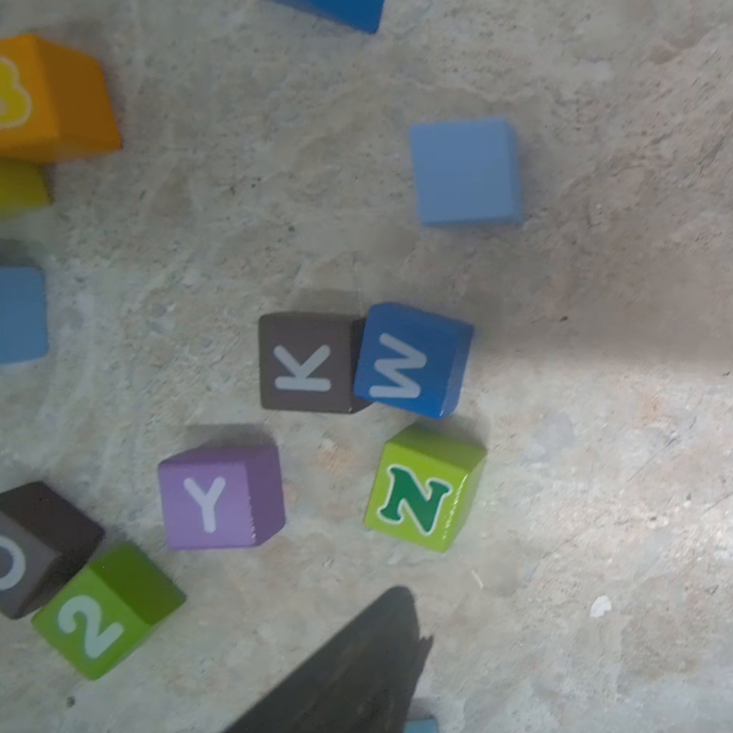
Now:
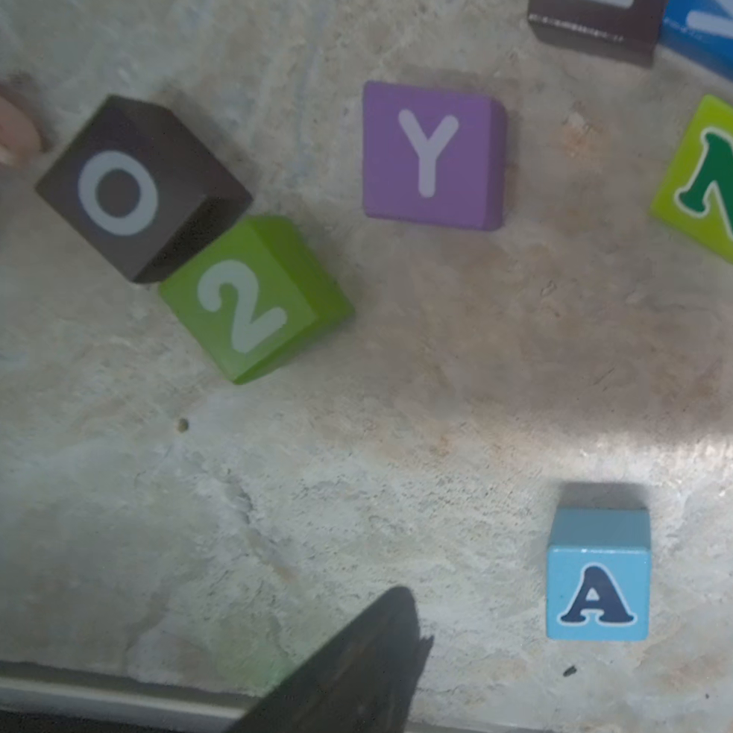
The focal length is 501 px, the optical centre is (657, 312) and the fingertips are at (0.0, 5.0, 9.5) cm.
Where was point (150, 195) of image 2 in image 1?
[20, 560]
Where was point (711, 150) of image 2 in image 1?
[397, 479]
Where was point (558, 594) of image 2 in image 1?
out of view
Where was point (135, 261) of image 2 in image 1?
[12, 605]
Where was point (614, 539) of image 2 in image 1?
out of view
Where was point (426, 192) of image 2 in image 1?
[209, 529]
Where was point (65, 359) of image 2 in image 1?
out of view
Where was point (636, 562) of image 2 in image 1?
out of view
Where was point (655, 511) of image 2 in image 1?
[441, 718]
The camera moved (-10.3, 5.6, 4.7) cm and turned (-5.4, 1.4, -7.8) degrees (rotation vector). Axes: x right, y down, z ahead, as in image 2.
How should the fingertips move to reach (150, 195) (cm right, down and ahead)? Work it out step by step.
In image 1: (20, 560)
Lens distortion: small, but non-square pixels can throw off triangulation
Estimated depth ~ 11.6 cm
Right of the camera = (x - centre x) * depth / focal length = (150 - 657) * 11.6 / 501 = -11.7 cm
Down from the camera = (y - centre y) * depth / focal length = (195 - 312) * 11.6 / 501 = -2.7 cm
Offset = (right, down, depth) - fingertips = (-11.7, -2.7, 11.6) - (0.0, 5.0, 9.5) = (-11.7, -7.7, 2.1) cm
Between the fingers? no
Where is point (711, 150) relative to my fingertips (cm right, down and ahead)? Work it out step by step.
In image 1: (397, 479)
Lens distortion: small
Without the rotation = (397, 479) rotated by (5.4, -1.4, 7.8) degrees = (371, 393)
Disparity in x = 371 - 711 = -340 px
Pixels from centre = 371 - 657 = -286 px
Depth = (focal length * move right - pixels from centre * move ahead) / disparity = (501 * (-10.3) - (-286) * 4.7) / (-340) = (-5160.3 - (-1344.2)) / (-340) = -3816.1 / (-340) = 11.2 cm
Right of the camera ~ 1.2 cm
Down from the camera ~ -3.4 cm
Offset = (right, down, depth) - fingertips = (1.2, -3.4, 11.2) - (0.0, 5.0, 9.5) = (1.2, -8.4, 1.7) cm
Between the fingers? no
